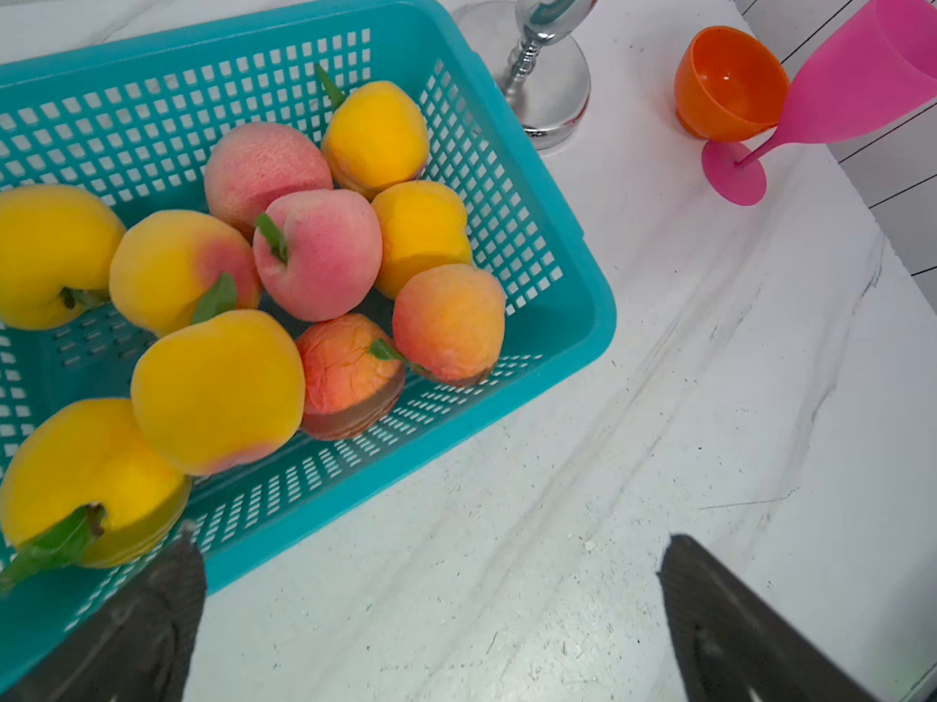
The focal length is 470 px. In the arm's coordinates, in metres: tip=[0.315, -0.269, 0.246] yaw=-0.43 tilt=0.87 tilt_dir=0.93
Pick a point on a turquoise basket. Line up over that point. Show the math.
Turquoise basket: pixel (565, 214)
Spot straight below the gripper: (349, 519)
Error right in the picture ≈ 0.123 m
Error up in the picture ≈ 0.156 m
Picture right, in the arm's axes = (cos(yaw), sin(yaw)) = (cos(-0.43), sin(-0.43)) = (0.909, -0.417)
Picture up, in the arm's axes = (-sin(yaw), cos(yaw)) = (0.417, 0.909)
Move = error right * picture right + error up * picture up = 0.123 * (0.909, -0.417) + 0.156 * (0.417, 0.909) = (0.177, 0.091) m
Target = tip + move = (0.315, -0.269) + (0.177, 0.091) = (0.492, -0.178) m
Length of the move = sqrt(0.177^2 + 0.091^2) = 0.199 m
Lined up already (within 0.02 m)? 0.199 >= 0.02, so no
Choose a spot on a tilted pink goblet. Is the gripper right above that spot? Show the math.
Tilted pink goblet: pixel (865, 77)
Spot straight below the gripper: (349, 519)
Error right in the picture ≈ 0.346 m
Error up in the picture ≈ 0.263 m
Picture right, in the arm's axes = (cos(yaw), sin(yaw)) = (cos(-0.43), sin(-0.43)) = (0.909, -0.417)
Picture up, in the arm's axes = (-sin(yaw), cos(yaw)) = (0.417, 0.909)
Move = error right * picture right + error up * picture up = 0.346 * (0.909, -0.417) + 0.263 * (0.417, 0.909) = (0.424, 0.095) m
Target = tip + move = (0.315, -0.269) + (0.424, 0.095) = (0.739, -0.174) m
Length of the move = sqrt(0.424^2 + 0.095^2) = 0.435 m
Lined up (within 0.02 m)? 0.435 >= 0.02, so no
